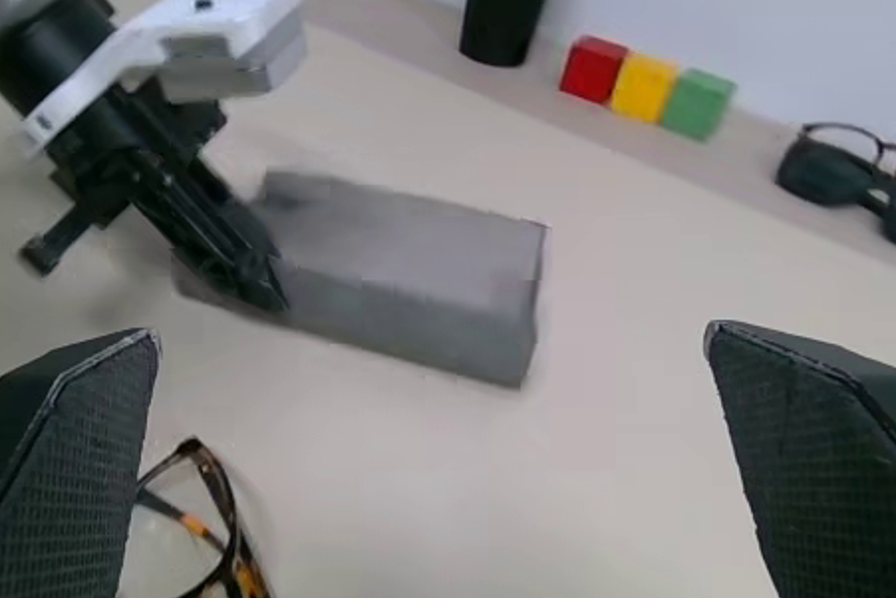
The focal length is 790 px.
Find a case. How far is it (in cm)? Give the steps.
Pixel: (400, 302)
Endpoints: (279, 247), (536, 308)
Size in pixels = sqrt((536 - 279)^2 + (308 - 247)^2) = 264 px
Actual size: about 10.9 cm
Depth = focal length * actual size / size in pixels = 790 * 10.9 / 264 = 32.6 cm
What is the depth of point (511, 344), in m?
0.311
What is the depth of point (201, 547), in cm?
24.5
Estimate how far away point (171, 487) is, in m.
0.261
